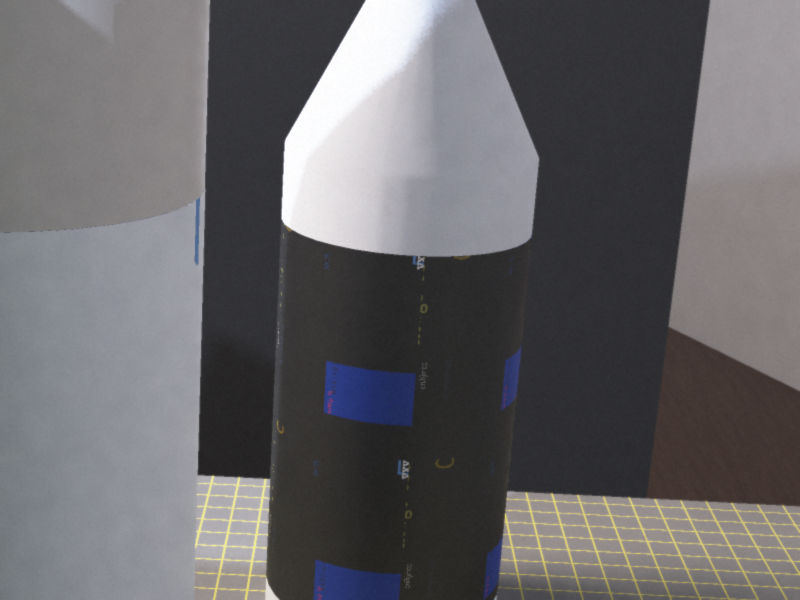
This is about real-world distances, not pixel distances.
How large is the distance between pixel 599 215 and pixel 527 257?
0.443 meters

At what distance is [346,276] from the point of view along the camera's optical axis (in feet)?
1.153

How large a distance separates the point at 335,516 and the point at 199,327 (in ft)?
0.379

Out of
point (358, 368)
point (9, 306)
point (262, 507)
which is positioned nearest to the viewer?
point (9, 306)

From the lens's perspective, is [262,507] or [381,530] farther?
[262,507]

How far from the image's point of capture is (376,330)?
0.353 metres

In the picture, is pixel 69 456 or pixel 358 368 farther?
pixel 358 368

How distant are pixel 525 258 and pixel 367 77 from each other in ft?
0.207

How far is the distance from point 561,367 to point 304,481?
1.552 ft

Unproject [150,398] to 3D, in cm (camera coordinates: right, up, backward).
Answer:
(-4.4, -1.7, -25.2)

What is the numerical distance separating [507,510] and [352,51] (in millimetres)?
198

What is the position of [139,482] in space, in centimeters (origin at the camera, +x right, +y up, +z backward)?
(-4.6, -3.3, -25.4)

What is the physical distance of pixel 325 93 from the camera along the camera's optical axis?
1.170ft

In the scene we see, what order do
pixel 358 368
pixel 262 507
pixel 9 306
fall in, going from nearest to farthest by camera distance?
1. pixel 9 306
2. pixel 358 368
3. pixel 262 507

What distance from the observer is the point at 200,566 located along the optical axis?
0.438 m

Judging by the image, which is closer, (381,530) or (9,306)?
(9,306)

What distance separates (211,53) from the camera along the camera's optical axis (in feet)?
2.537

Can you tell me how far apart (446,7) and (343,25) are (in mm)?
430

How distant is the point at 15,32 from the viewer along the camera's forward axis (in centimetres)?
21.8

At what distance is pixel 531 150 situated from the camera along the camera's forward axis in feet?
1.194

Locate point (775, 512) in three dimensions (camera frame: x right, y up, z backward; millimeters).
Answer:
(133, -75, -504)

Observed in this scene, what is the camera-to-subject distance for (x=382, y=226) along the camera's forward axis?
34.5 centimetres

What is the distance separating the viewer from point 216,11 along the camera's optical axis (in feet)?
2.516
